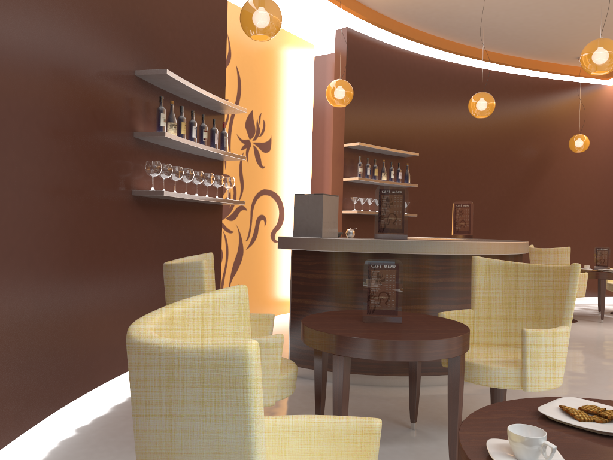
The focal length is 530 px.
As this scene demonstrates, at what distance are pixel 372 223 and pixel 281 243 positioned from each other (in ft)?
11.0

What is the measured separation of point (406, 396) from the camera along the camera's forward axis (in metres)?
3.75

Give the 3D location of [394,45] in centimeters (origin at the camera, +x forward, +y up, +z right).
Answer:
(776, 270, 129)

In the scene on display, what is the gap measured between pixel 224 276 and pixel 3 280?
383 cm

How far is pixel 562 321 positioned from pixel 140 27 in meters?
3.43

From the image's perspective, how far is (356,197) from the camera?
6820mm

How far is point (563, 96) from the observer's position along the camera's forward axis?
9.05 meters

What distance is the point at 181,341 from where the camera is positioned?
0.76m

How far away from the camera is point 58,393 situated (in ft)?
9.89

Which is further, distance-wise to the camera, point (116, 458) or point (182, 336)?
point (116, 458)

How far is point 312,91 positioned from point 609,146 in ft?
18.1

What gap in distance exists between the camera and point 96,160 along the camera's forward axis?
3.38 m

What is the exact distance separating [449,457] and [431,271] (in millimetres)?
1635

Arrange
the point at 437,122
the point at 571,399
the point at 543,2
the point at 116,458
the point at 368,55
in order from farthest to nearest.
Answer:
1. the point at 437,122
2. the point at 368,55
3. the point at 543,2
4. the point at 116,458
5. the point at 571,399

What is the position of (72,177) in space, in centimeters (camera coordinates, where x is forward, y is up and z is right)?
(310, 31, -137)

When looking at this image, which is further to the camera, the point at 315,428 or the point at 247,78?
the point at 247,78

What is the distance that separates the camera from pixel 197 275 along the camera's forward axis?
2.33 m

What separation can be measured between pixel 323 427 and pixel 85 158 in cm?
252

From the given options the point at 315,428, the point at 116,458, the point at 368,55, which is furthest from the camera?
the point at 368,55

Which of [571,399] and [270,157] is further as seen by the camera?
[270,157]

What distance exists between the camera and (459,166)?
27.3 ft

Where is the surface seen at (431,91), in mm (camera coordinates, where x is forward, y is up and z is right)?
(8019, 2093, 1885)

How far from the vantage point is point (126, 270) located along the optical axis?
3781 millimetres
